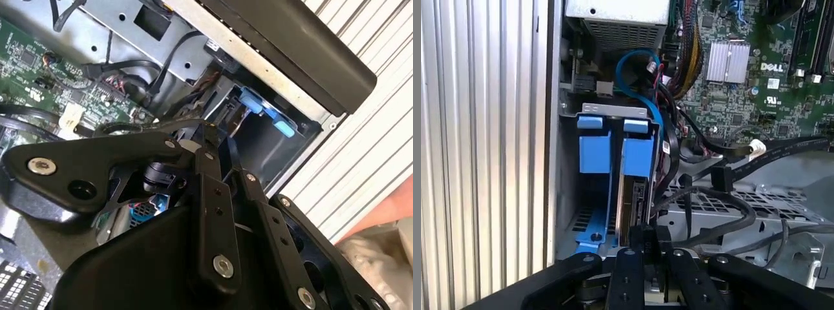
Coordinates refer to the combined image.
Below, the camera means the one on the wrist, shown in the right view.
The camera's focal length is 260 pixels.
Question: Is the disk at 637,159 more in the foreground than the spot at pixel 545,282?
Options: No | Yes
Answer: No

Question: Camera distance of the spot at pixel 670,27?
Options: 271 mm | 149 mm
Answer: 271 mm

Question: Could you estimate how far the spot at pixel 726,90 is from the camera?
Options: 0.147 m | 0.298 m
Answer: 0.298 m

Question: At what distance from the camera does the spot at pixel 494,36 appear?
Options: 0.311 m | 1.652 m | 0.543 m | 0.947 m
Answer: 0.311 m

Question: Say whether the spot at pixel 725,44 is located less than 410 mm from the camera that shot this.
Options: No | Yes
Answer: Yes

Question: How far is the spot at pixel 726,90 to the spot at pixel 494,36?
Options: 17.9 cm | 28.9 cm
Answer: 28.9 cm

